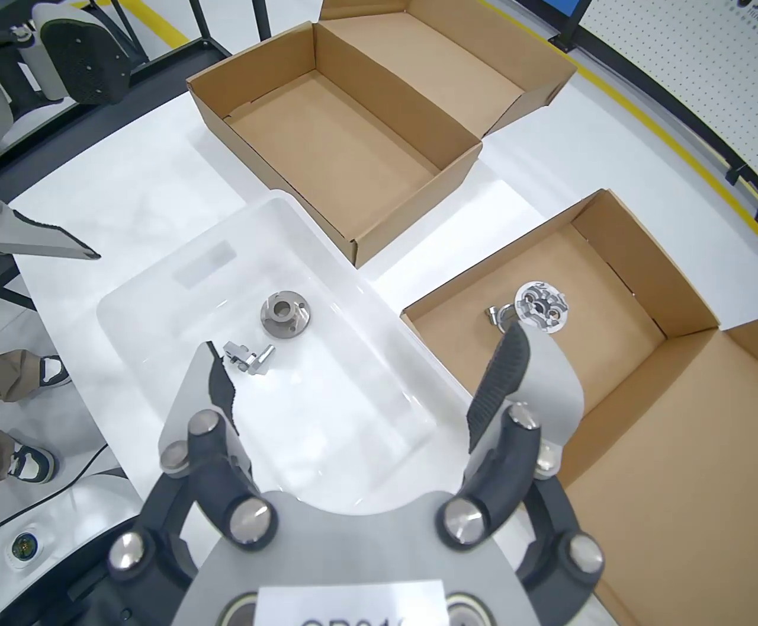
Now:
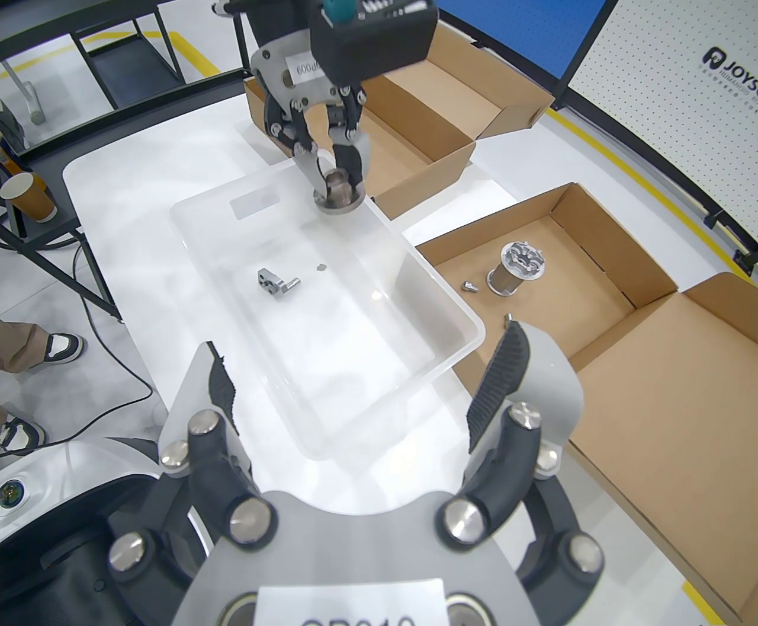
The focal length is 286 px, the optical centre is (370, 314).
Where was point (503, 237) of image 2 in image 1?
[515, 260]
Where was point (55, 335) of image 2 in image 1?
[47, 359]
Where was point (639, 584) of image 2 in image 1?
out of view
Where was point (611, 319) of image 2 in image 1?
[639, 355]
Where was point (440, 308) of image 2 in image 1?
[441, 392]
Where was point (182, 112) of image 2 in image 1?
[135, 102]
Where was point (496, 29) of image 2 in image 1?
out of view
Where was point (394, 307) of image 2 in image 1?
[388, 369]
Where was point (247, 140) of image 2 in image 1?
[203, 155]
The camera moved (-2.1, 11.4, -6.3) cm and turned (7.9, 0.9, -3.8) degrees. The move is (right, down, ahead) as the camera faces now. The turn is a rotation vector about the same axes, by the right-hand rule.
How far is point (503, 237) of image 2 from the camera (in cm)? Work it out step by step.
In image 1: (515, 260)
Lens distortion: small
Without the rotation = (515, 260) rotated by (-7.9, -0.9, 3.8) degrees = (509, 310)
Disparity in y = 310 - 237 = 73 px
Pixels from centre = 310 - 314 = -4 px
Depth = (focal length * move down - pixels from centre * move ahead) / disparity = (286 * 11.4 - (-4) * (-6.3)) / 73 = (3260.4 - 25.2) / 73 = 3235.2 / 73 = 44.3 cm
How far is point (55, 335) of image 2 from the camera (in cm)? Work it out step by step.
In image 1: (47, 359)
Lens distortion: too large to triangulate
Depth: about 85.0 cm
